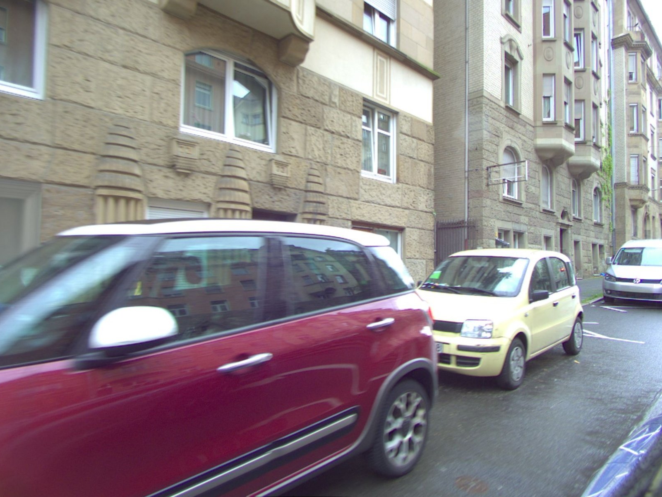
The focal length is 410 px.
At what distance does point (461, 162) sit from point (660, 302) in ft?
22.0

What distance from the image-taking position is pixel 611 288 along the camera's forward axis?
12011 mm

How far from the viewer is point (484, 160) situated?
542 inches

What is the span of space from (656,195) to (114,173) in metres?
38.7

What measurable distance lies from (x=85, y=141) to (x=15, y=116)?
2.65ft

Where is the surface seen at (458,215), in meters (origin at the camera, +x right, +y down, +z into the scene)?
(4.31, -1.06, 14.32)

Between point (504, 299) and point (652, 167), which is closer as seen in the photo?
point (504, 299)

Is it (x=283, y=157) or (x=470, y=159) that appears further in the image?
(x=470, y=159)

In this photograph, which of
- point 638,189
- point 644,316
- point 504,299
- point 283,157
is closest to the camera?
point 504,299

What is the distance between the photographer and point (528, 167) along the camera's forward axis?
633 inches

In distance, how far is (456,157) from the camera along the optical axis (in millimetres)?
14428

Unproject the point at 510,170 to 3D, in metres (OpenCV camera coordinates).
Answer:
(6.54, -2.76, 15.50)

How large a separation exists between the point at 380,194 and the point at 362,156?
3.22ft

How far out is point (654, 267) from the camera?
11712 mm

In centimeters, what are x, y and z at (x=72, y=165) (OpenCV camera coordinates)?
(-347, -107, 527)

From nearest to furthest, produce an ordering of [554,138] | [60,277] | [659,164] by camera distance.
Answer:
[60,277] → [554,138] → [659,164]

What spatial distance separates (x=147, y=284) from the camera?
313 centimetres

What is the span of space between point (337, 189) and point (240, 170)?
100 inches

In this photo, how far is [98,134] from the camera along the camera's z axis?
5.51 m

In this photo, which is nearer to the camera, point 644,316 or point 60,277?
point 60,277

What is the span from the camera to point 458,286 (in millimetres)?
5412

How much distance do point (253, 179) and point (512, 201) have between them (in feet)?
36.0

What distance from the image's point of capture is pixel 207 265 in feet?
6.16
